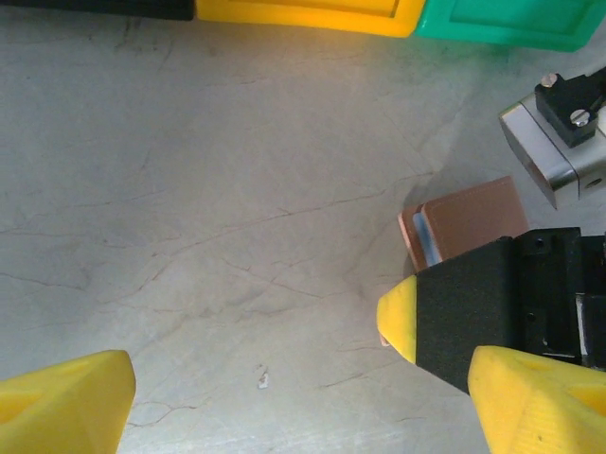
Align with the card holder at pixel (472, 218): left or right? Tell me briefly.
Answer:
Confirmed: right.
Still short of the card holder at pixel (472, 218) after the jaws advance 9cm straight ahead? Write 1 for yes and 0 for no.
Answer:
1
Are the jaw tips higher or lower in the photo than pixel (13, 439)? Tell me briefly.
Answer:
In the photo, the jaw tips appear higher than pixel (13, 439).
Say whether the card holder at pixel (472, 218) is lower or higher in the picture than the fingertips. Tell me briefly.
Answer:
In the picture, the card holder at pixel (472, 218) appears higher than the fingertips.
